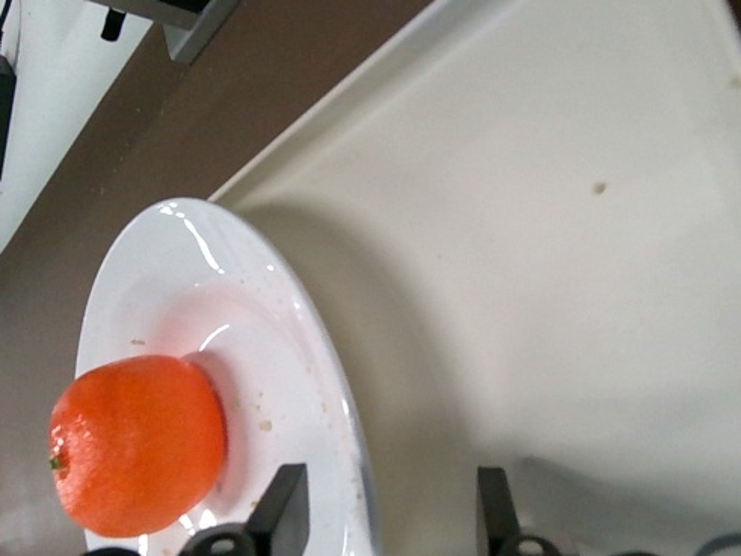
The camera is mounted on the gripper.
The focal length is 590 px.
In the tool frame, what is the left/right and up/down move toward the plate located at 192,284 in meters? Answer in JSON. Use signs: + is right and up. -> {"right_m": -0.09, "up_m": 0.05}
Compute the distance from the fingertips to the orange located at 138,438. (Unit: meters) Answer in JSON. -> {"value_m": 0.11}
What forward distance along the tool axis separates the fingertips from the plate located at 192,284 in meters? Answer in JSON. -> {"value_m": 0.08}
